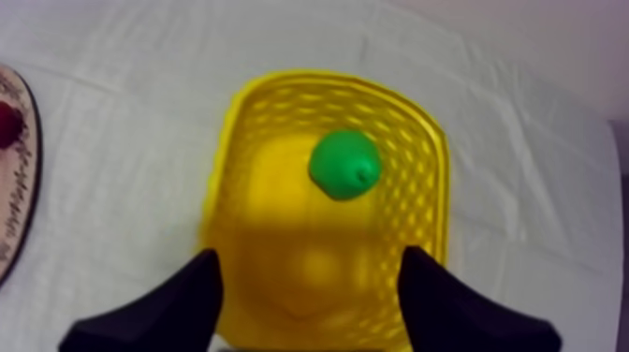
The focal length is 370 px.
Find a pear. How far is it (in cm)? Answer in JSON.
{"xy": [344, 164], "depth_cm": 30.0}
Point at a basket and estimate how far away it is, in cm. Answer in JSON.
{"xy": [427, 126], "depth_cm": 28.3}
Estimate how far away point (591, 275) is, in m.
0.395
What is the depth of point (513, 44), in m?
0.426
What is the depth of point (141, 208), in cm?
30.5
